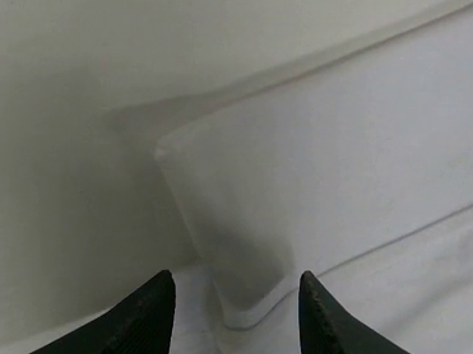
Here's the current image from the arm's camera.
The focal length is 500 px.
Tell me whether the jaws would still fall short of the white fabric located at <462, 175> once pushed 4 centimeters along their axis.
Yes.
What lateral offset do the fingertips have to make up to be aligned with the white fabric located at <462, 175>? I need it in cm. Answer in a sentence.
Seen from the wrist camera, the white fabric located at <462, 175> is offset from the fingertips by 8.6 centimeters right.
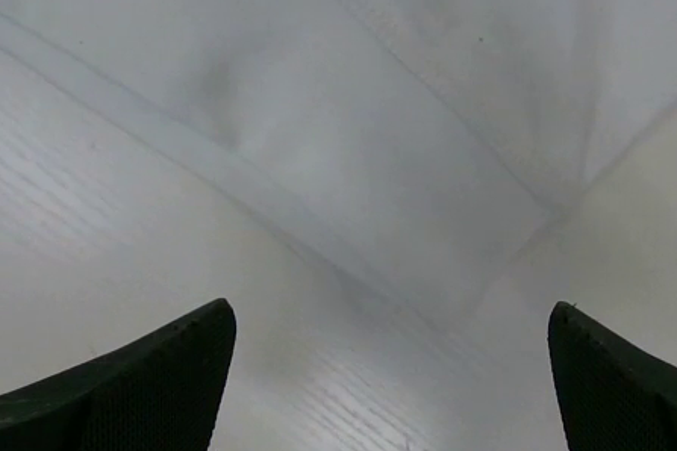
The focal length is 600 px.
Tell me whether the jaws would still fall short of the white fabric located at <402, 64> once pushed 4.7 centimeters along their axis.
Yes.
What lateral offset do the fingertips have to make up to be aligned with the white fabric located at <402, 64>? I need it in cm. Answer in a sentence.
Seen from the wrist camera, the white fabric located at <402, 64> is offset from the fingertips by 0.1 centimeters right.
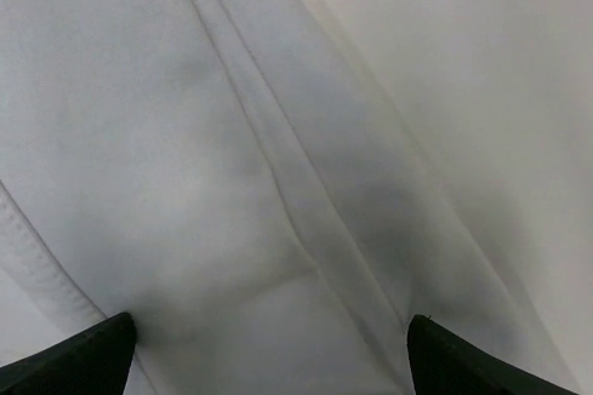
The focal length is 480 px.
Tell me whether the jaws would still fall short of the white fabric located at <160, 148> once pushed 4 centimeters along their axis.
No.
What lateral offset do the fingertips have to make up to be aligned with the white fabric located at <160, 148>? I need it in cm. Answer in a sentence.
Seen from the wrist camera, the white fabric located at <160, 148> is offset from the fingertips by 3.0 centimeters left.
